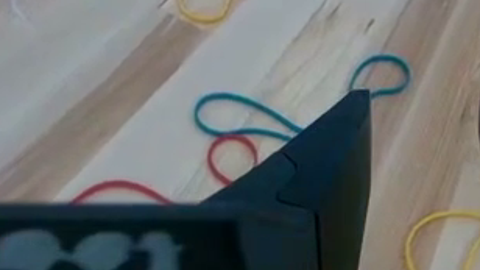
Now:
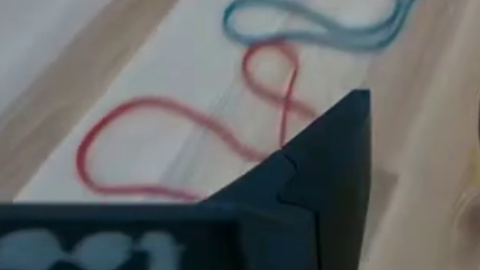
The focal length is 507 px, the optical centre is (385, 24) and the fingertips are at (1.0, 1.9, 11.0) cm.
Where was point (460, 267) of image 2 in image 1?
out of view
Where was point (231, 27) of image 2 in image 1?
[200, 119]
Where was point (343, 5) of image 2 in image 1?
[300, 106]
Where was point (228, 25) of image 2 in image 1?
[198, 117]
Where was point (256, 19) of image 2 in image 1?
[223, 114]
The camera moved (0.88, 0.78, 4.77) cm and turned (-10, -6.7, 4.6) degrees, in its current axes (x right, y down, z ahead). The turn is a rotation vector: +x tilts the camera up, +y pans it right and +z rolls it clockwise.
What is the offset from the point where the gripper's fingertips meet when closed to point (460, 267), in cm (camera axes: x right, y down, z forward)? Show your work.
Match in image 1: out of view, so can't triangulate
Depth by eye ≈ 20.0 cm
Right of the camera = (x - centre x) * depth / focal length = (460 - 385) * 20.0 / 507 = 3.0 cm
Down from the camera = (y - centre y) * depth / focal length = (267 - 24) * 20.0 / 507 = 9.6 cm
Offset = (right, down, depth) - fingertips = (3.0, 9.6, 20.0) - (1.0, 1.9, 11.0) = (2.0, 7.7, 9.0) cm
Is that point where the fingertips would close? no
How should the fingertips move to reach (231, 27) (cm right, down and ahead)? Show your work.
Match in image 1: (200, 119)
Lens distortion: small
Corrected for the turn = (200, 119) rotated by (10, 6.7, -4.6) degrees = (272, 39)
Disparity in x = 272 - 231 = 41 px
Pixels from centre = 272 - 385 = -113 px
Depth = (focal length * move right - pixels from centre * move ahead) / disparity = (507 * 0.88 - (-113) * 4.77) / 41 = (446.16 - (-539.01)) / 41 = 985.17 / 41 = 24.0 cm
Right of the camera = (x - centre x) * depth / focal length = (231 - 385) * 24.0 / 507 = -7.3 cm
Down from the camera = (y - centre y) * depth / focal length = (27 - 24) * 24.0 / 507 = 0.1 cm
Offset = (right, down, depth) - fingertips = (-7.3, 0.1, 24.0) - (1.0, 1.9, 11.0) = (-8.3, -1.8, 13.0) cm
Is that point where the fingertips would close? no
